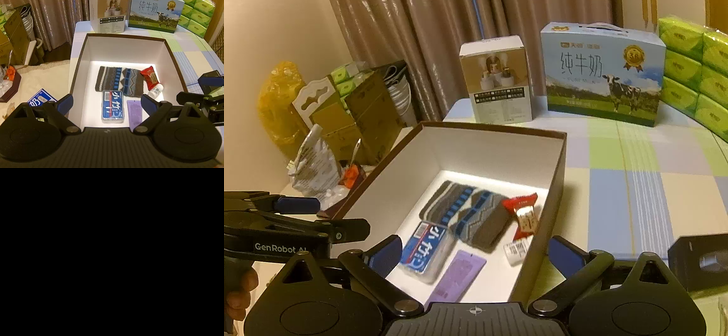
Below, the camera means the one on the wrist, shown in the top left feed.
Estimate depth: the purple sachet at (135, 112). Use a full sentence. As far as I can tell, the purple sachet at (135, 112) is 28.4 centimeters from the camera.
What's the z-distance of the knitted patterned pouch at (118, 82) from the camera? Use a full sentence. Measured from the camera, the knitted patterned pouch at (118, 82) is 33.1 centimeters away.
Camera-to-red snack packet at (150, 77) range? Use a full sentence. Seen from the camera, the red snack packet at (150, 77) lies at a depth of 33.4 centimeters.
